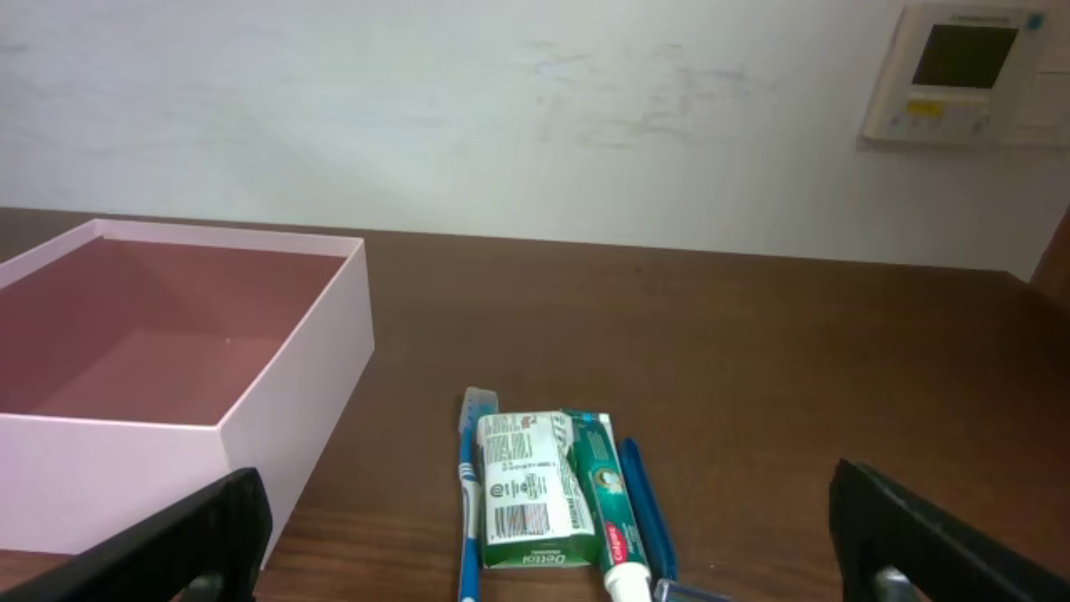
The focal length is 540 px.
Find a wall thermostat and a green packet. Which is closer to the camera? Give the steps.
Wall thermostat: pixel (967, 49), depth ≈ 51.8 cm
Green packet: pixel (537, 529), depth ≈ 25.3 cm
Compare the depths: 25.3 < 51.8
Answer: green packet
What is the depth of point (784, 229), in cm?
61.9
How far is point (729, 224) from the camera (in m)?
0.616
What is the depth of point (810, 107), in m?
0.551
